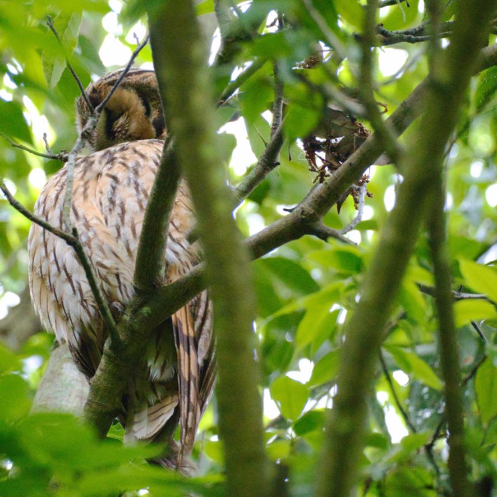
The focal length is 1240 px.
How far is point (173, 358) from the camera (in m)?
1.120
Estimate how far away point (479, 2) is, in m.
0.513
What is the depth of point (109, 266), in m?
1.144
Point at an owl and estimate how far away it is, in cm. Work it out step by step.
Pixel: (114, 263)
Opposite edges: (93, 83), (162, 463)
Apparent size = sqrt((162 - 93)**2 + (463 - 83)**2) = 386 px
True size ~ 36.0 cm
Depth = focal length * true size / apparent size = 1240 * 36.0 / 386 = 115.6 cm
